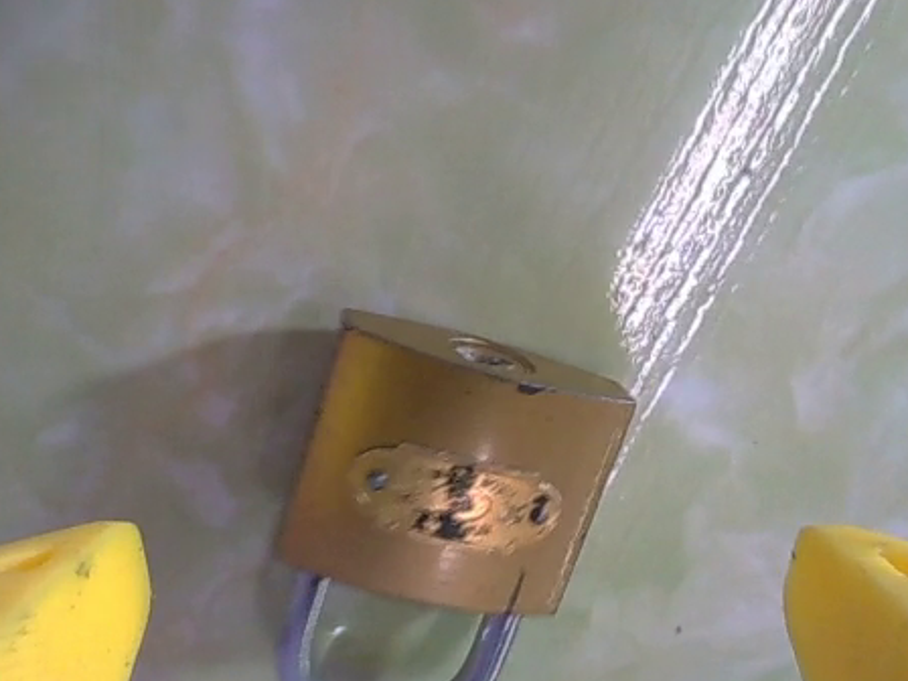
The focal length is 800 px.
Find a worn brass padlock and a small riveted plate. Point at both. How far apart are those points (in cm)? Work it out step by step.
Worn brass padlock: at (463, 448), depth ~ 11.7 cm
Small riveted plate: at (422, 493), depth ~ 11.8 cm
Difference in the image plane ~ 0.9 cm
Depth difference = 11.8 - 11.7 = 0.1 cm
Straight-line distance = sqrt(difference in the image plane**2 + depth difference**2) = sqrt(0.9**2 + 0.1**2) = 0.9 cm
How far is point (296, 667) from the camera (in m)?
0.134
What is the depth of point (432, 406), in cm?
11.6
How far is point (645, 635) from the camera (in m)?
0.149
